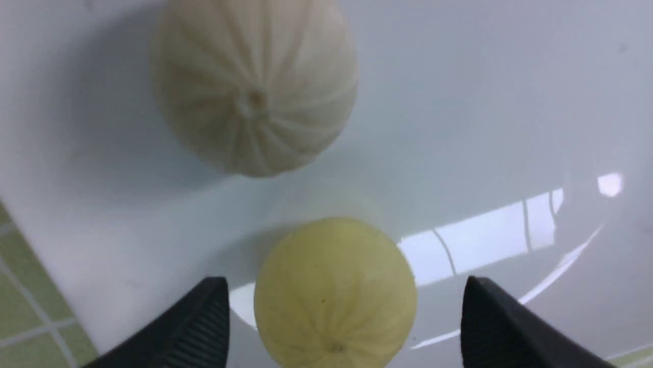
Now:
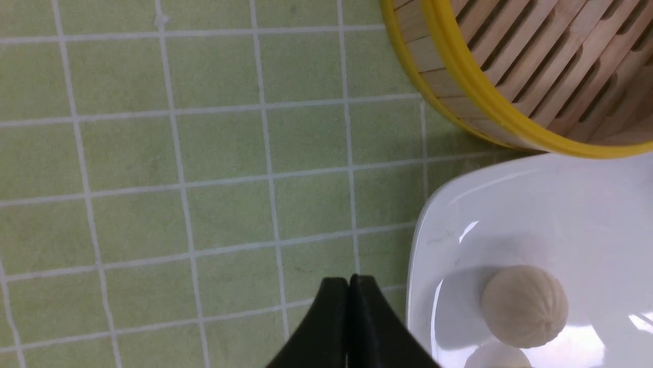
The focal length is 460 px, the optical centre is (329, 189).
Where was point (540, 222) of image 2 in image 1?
out of view
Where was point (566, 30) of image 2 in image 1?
out of view
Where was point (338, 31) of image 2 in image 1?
out of view
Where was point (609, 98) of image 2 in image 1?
out of view
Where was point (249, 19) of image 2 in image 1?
out of view
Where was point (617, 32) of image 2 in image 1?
out of view
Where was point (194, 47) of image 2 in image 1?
out of view
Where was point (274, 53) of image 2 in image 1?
out of view
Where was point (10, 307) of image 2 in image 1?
out of view
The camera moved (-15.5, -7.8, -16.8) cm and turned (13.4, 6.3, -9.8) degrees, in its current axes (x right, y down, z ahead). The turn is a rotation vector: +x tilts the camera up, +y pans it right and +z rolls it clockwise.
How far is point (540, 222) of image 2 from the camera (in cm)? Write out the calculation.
Same point in image 1: out of view, so can't triangulate
Depth ≈ 29.9 cm
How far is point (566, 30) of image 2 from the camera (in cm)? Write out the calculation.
Same point in image 1: out of view, so can't triangulate
Depth ≈ 26.7 cm
